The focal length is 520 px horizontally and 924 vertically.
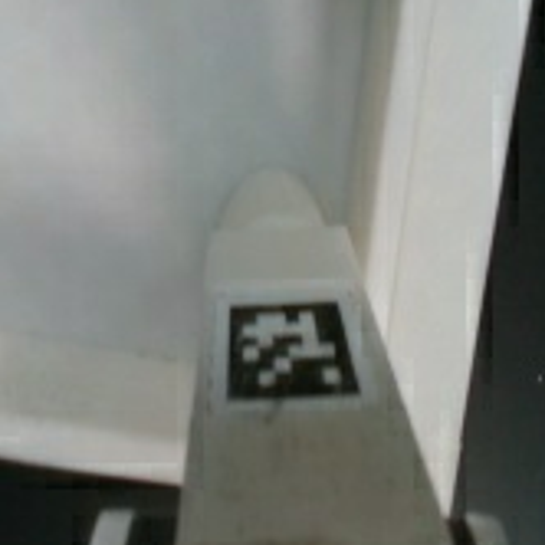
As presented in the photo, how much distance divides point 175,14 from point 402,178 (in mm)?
61

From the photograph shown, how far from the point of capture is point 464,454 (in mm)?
164

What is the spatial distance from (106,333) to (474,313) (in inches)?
3.83

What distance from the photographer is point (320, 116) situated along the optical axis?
0.452 feet

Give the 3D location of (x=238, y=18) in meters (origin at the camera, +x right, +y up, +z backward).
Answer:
(-0.009, 0.037, -0.132)

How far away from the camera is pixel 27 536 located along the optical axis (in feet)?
0.535

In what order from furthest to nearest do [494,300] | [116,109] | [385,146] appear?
[494,300], [116,109], [385,146]

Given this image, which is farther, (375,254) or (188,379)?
(188,379)

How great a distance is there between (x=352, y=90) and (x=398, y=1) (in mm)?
28

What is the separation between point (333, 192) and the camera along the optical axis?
14.2 cm

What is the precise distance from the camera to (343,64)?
0.444 ft

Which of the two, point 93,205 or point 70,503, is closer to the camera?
point 93,205

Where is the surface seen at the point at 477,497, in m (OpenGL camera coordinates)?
(0.065, -0.040, -0.168)

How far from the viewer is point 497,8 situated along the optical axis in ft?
0.358

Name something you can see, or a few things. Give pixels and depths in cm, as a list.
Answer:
- tabletop [431,109]: 11.3 cm

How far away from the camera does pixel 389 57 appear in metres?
0.111

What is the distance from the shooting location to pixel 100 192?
0.455 ft

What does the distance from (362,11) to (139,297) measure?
7.4 centimetres
